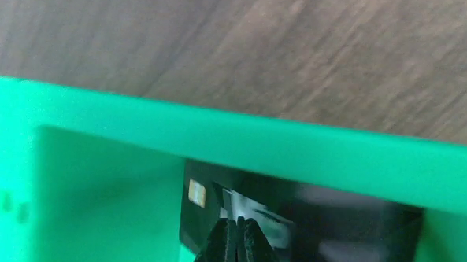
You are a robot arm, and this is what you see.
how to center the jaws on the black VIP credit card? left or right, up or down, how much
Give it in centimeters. right 3.9; down 1.3
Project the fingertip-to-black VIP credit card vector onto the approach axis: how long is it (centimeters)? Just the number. 1.0
